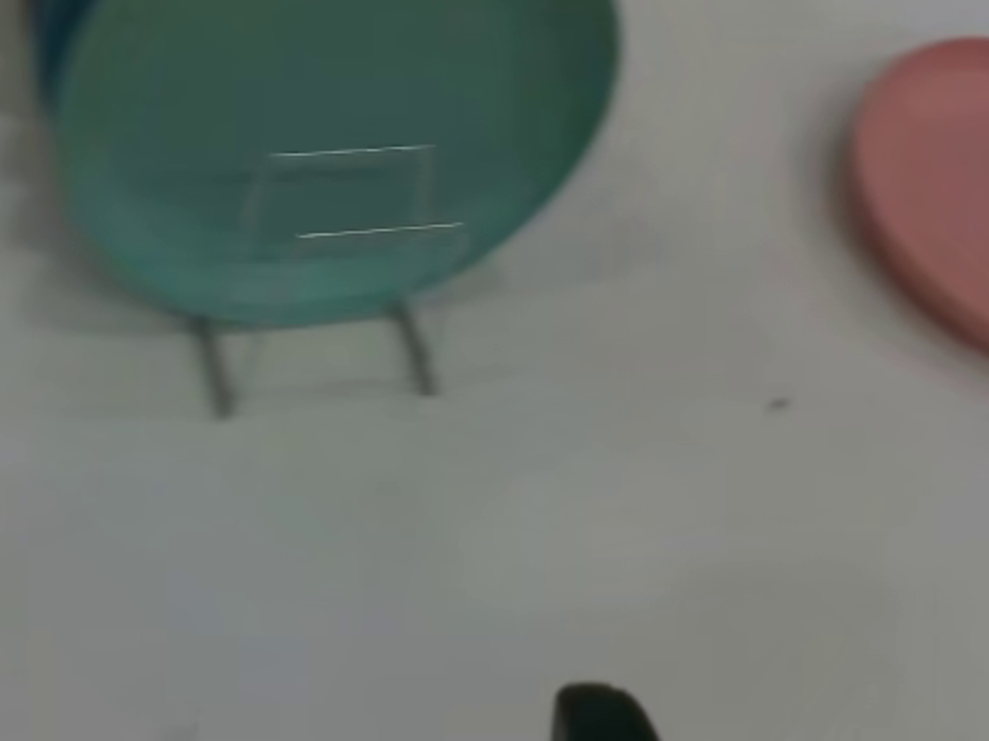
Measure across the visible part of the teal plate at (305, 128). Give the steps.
Physical size ≈ 19.5 cm
Edge pixels: (57, 135), (594, 135)
Size in the image = 594 − 57 = 537 px
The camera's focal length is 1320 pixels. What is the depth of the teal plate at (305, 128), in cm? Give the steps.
Depth = focal length × physical size / size in the image = 1320 × 19.5 / 537 = 47.9 cm
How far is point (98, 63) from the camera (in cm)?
42.6
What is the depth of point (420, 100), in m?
0.477
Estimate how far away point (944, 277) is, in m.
0.600
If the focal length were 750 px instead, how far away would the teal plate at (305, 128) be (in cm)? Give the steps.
Depth = focal length × physical size / size in the image = 750 × 19.5 / 537 = 27.2 cm
